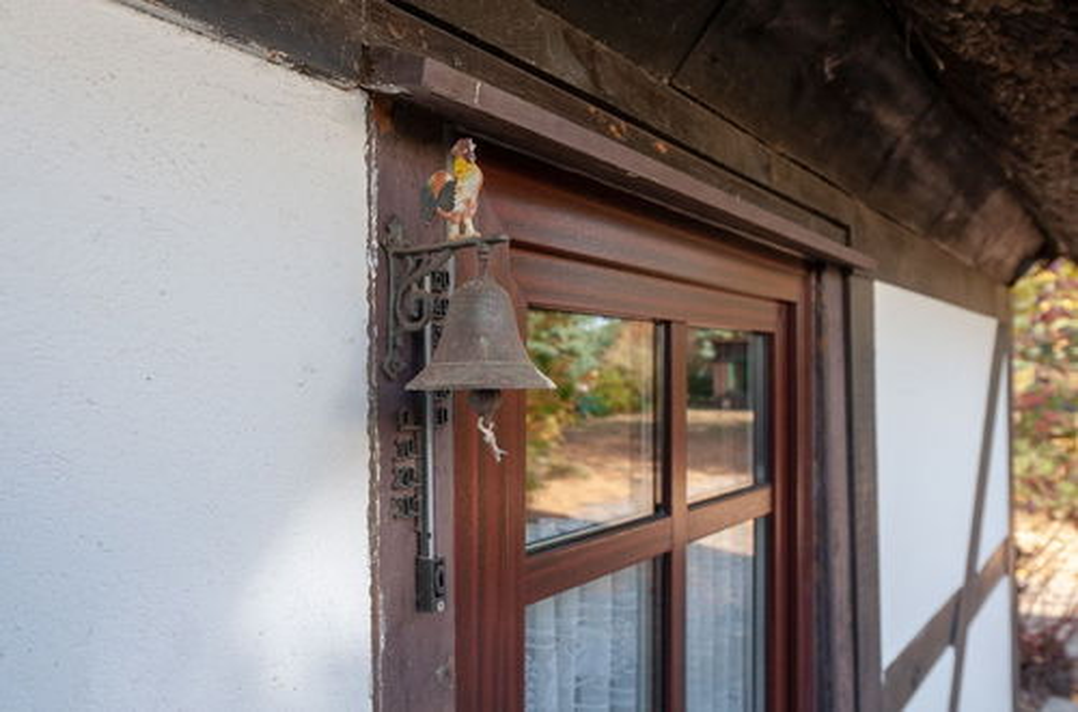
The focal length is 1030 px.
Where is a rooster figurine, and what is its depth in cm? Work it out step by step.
Pixel: (455, 193)
Opposite edges: (449, 238), (464, 139)
Apparent size = sqrt((464 - 449)^2 + (238 - 139)^2) = 100 px
Physical size: about 9.2 cm
Depth = focal length * physical size / apparent size = 1030 * 9.2 / 100 = 94.8 cm
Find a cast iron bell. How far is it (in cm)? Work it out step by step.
Pixel: (481, 352)
Opposite edges: (481, 253), (496, 460)
Apparent size = sqrt((496 - 481)^2 + (460 - 253)^2) = 208 px
Physical size: about 18.7 cm
Depth = focal length * physical size / apparent size = 1030 * 18.7 / 208 = 92.6 cm
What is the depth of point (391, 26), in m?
0.969
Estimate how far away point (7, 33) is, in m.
0.722
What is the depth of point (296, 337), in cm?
88.6
